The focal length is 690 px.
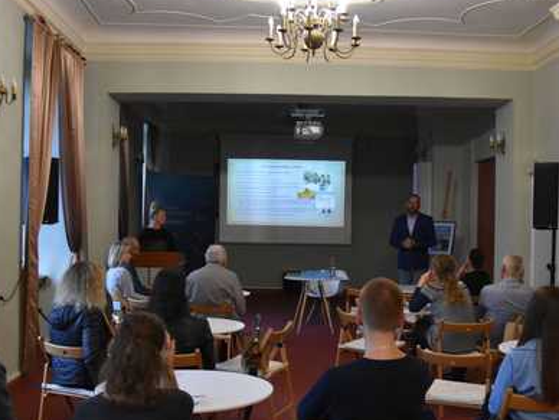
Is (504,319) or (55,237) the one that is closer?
(504,319)

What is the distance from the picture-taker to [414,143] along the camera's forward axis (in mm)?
13889

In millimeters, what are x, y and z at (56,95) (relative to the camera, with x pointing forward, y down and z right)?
(6618, -1078, -2114)

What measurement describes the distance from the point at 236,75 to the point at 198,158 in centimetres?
619

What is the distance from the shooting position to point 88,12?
23.1ft

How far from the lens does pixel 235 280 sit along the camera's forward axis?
548 cm

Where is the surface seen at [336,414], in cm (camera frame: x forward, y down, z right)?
(218, 65, 18)

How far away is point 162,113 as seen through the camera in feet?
41.2

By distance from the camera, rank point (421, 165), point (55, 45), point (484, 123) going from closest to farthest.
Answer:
point (55, 45), point (484, 123), point (421, 165)

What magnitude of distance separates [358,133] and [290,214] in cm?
222

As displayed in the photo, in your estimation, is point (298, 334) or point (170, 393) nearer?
point (170, 393)

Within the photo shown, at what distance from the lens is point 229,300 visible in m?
5.42

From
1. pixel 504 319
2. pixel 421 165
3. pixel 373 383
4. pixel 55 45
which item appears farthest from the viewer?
pixel 421 165

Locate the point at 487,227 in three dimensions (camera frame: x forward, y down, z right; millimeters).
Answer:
(10103, 256, 3054)

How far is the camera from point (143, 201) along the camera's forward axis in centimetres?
1150

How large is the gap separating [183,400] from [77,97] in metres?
5.76

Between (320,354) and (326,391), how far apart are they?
5.08 meters

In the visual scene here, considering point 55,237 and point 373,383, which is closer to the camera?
point 373,383

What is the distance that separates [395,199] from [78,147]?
7913 mm

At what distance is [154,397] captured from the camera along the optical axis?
2163 mm

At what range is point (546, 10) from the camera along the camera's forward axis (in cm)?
674

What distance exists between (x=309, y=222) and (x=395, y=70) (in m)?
5.28

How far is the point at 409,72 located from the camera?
8059mm
